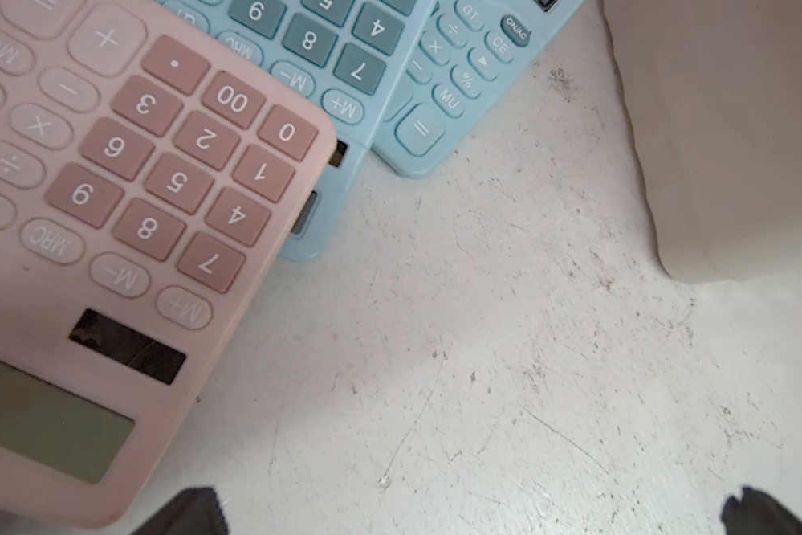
- To centre the pink calculator by trimming the frame, which side should I trim, right or left?
(a) left (b) right
- (b)
- If this photo were rotated 360 degrees, which side would the pink calculator be on, right or left?
(a) right (b) left
- (b)
